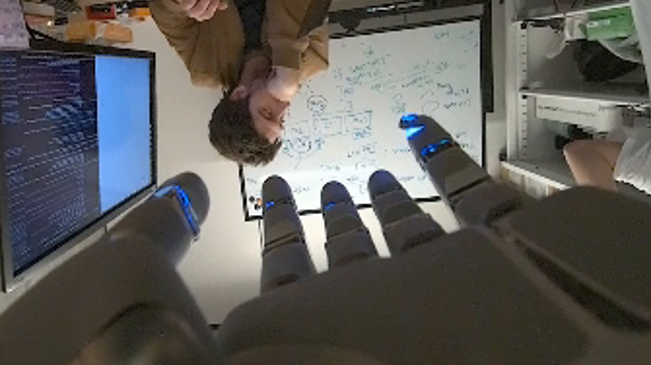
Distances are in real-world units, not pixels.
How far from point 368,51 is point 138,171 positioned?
124.6cm

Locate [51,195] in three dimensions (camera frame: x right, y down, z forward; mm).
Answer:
(-508, 22, 730)

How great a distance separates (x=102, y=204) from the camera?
93.5cm

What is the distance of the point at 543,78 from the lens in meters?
2.187

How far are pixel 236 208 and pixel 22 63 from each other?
6.320 ft

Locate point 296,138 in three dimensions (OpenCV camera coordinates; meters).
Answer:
(-0.155, -0.198, 2.083)

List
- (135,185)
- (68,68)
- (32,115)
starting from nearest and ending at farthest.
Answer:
(32,115), (68,68), (135,185)

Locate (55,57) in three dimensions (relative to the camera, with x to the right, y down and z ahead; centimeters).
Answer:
(-50.0, -21.3, 71.8)

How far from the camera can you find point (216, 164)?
8.076ft

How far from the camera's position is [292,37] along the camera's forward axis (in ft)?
3.560

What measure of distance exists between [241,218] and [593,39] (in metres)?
1.835

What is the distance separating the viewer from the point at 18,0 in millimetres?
605

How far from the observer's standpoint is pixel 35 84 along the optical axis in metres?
0.666

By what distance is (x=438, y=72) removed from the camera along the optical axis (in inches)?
80.95

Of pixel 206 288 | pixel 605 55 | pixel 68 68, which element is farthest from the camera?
pixel 206 288

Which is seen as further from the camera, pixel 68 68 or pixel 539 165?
pixel 539 165

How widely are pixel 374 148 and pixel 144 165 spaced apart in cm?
120.5

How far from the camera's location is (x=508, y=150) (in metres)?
2.267

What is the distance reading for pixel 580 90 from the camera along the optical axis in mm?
2006

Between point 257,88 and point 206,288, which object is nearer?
point 257,88

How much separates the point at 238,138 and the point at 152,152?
0.863ft

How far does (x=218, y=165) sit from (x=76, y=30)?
1142 mm

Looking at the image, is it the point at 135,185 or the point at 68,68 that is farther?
the point at 135,185
